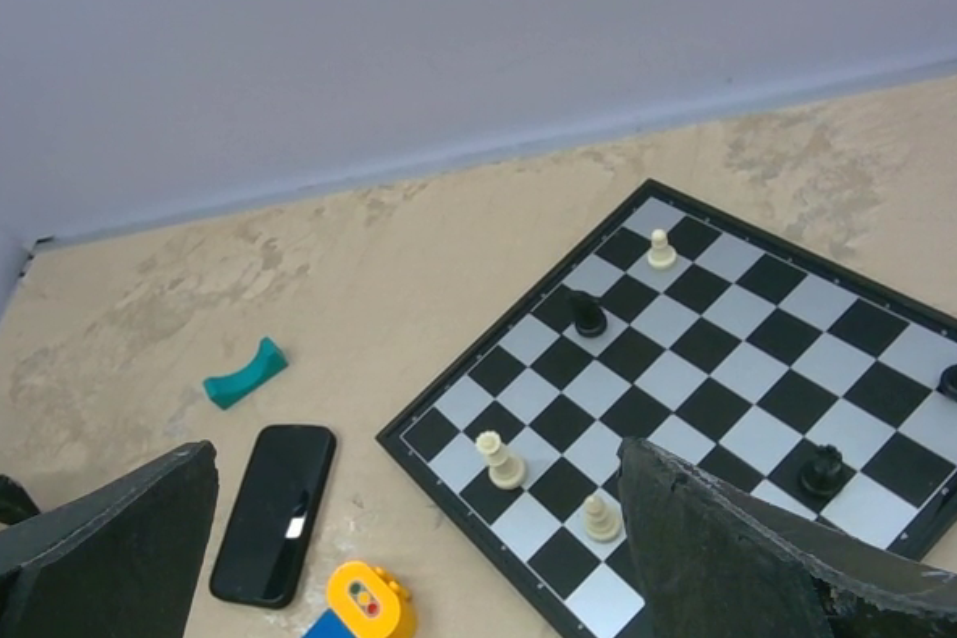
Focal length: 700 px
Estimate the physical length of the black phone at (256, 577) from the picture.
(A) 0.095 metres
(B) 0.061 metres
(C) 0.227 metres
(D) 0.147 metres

D

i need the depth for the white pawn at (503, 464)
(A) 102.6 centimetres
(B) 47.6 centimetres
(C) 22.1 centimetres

B

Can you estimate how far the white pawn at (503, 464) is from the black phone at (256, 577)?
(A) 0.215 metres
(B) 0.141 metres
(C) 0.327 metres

A

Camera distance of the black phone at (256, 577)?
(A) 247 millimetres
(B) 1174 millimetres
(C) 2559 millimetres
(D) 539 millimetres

D

